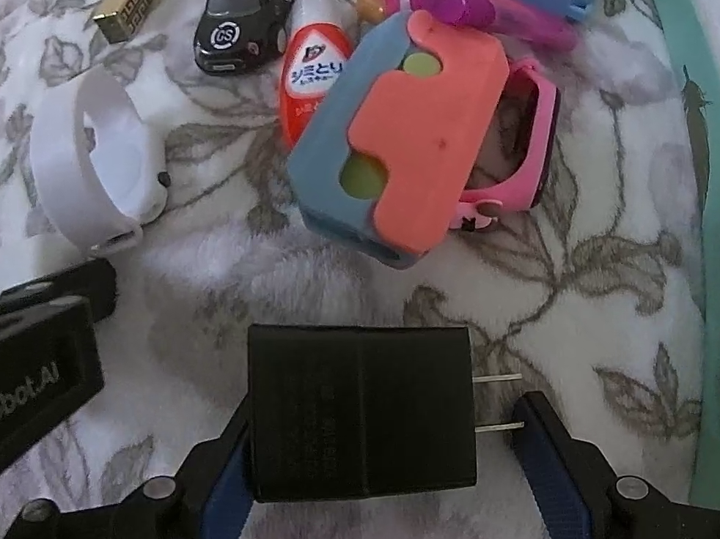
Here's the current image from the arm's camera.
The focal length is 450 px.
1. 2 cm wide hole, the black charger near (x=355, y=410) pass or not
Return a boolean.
False
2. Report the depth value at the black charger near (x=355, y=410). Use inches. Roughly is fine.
Around 4 in
